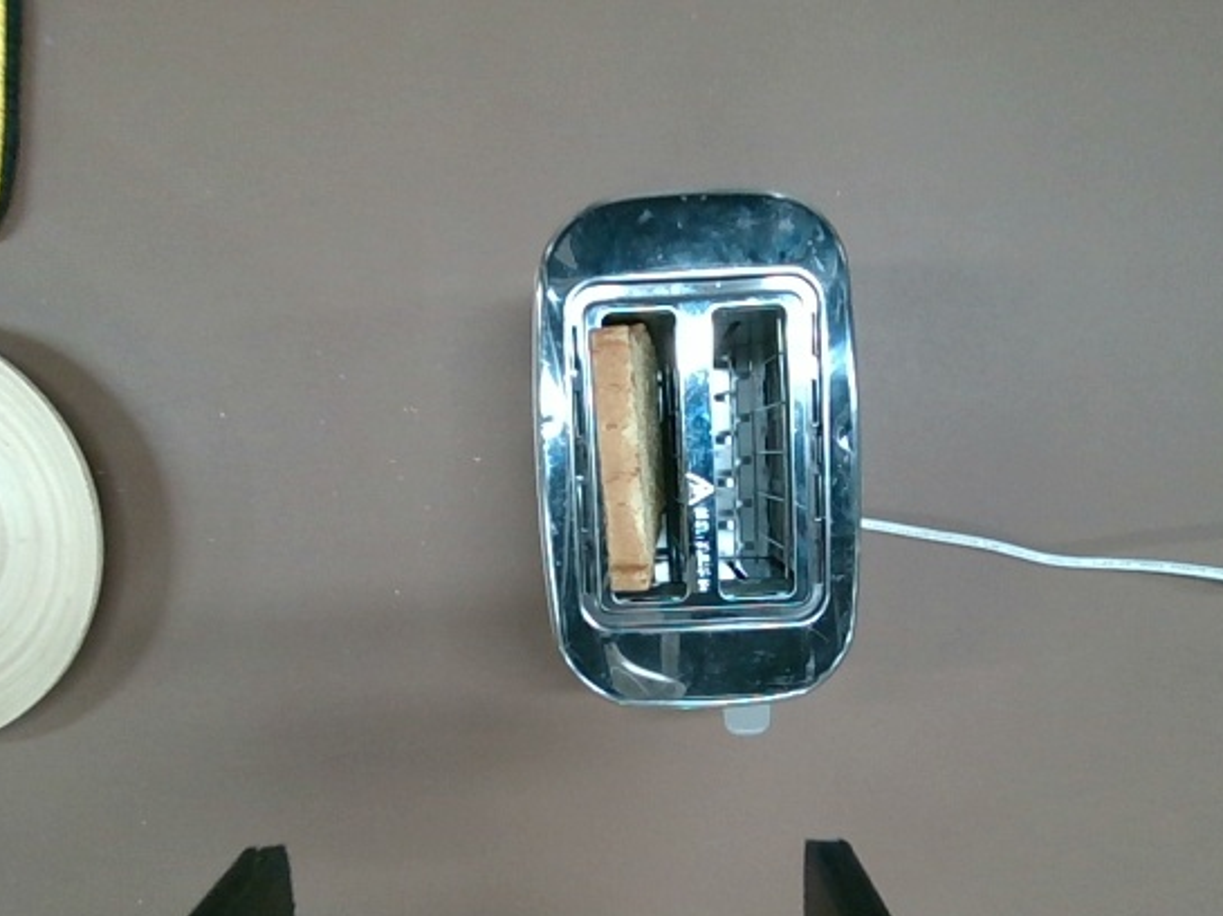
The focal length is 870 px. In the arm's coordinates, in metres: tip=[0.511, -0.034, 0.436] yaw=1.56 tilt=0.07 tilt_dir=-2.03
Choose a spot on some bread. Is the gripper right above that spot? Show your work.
Bread: at (624, 353)
Going straight down, the gripper lands at: (614, 619)
Gap right in the image: about 0.007 m
Gap up in the image: about 0.128 m
Image right, in the arm's axes = (cos(yaw), sin(yaw)) = (cos(1.56), sin(1.56)) = (0.011, 1.000)
Image up, in the arm's axes = (-sin(yaw), cos(yaw)) = (-1.000, 0.011)
Move = gap right * image right + gap up * image up = 0.007 * (0.011, 1.000) + 0.128 * (-1.000, 0.011) = (-0.128, 0.008) m
Goal = tip + move = (0.511, -0.034) + (-0.128, 0.008) = (0.383, -0.026) m
Length of the move = sqrt((-0.128)^2 + 0.008^2) = 0.128 m
Lined up (within 0.02 m)? 0.128 >= 0.02, so no
